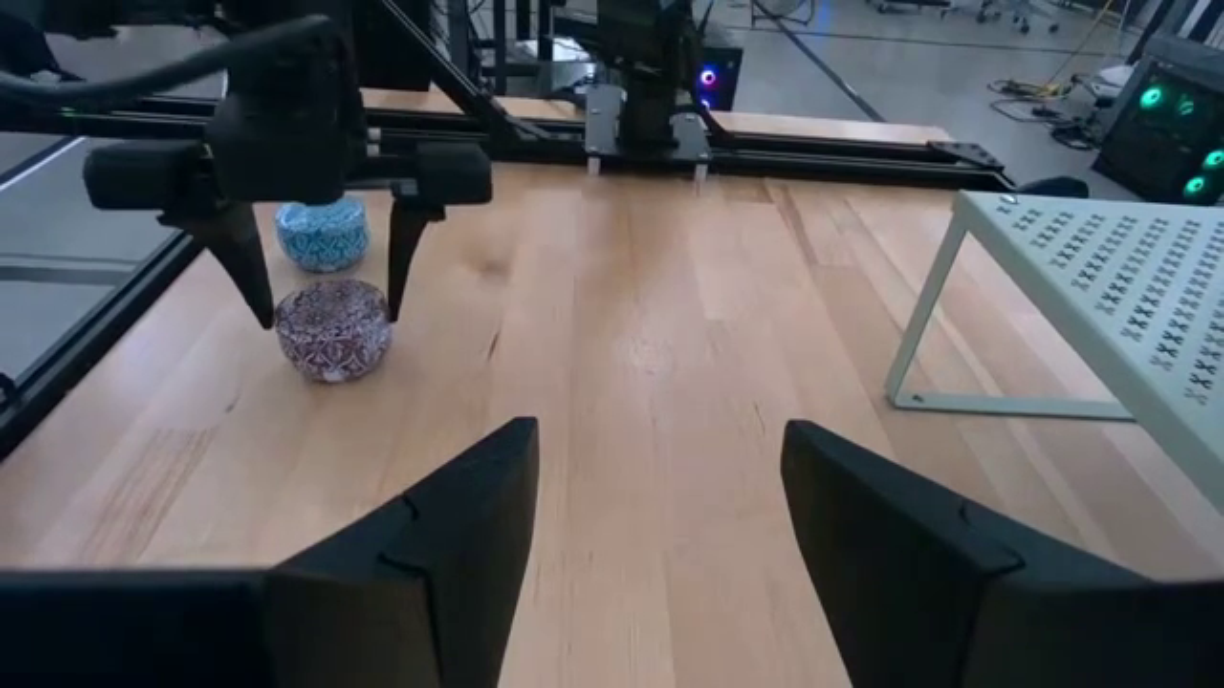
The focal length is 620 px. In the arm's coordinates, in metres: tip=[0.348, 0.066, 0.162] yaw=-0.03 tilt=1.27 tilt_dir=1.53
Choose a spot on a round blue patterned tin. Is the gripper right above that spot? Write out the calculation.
Round blue patterned tin: at (320, 230)
Where the gripper would land: below the picture
Error right in the picture ~ -0.207 m
Error up in the picture ~ 0.312 m
Picture right, in the arm's axes = (cos(yaw), sin(yaw)) = (cos(-0.03), sin(-0.03)) = (1.000, -0.030)
Picture up, in the arm's axes = (-sin(yaw), cos(yaw)) = (0.030, 1.000)
Move = error right * picture right + error up * picture up = -0.207 * (1.000, -0.030) + 0.312 * (0.030, 1.000) = (-0.198, 0.318) m
Goal = tip + move = (0.348, 0.066) + (-0.198, 0.318) = (0.150, 0.384) m
Distance to move = sqrt((-0.198)**2 + 0.318**2) = 0.375 m
Lined up (within 0.02 m)? 0.375 >= 0.02, so no
